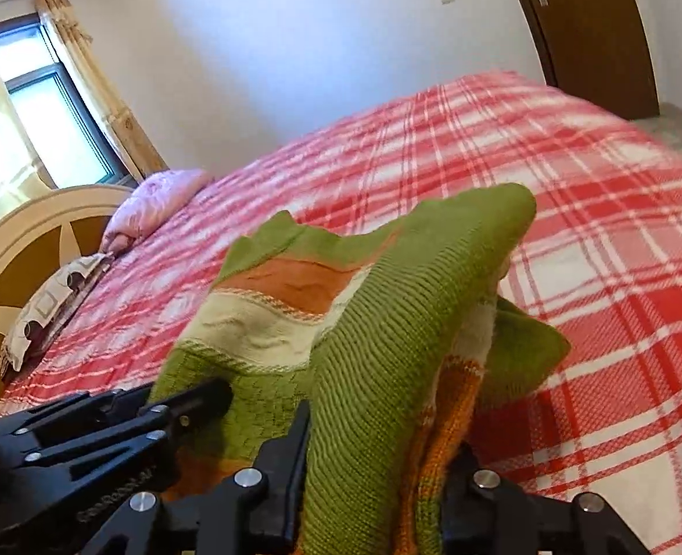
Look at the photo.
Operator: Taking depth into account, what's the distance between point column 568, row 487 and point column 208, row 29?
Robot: 2697 mm
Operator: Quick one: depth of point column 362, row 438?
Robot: 73 mm
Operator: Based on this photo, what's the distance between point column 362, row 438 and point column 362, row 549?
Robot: 25 mm
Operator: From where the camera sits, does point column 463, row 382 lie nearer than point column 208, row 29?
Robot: yes
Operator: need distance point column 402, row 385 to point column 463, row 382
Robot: 22 mm
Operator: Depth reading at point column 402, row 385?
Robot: 77 mm
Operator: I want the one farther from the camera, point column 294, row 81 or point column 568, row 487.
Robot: point column 294, row 81
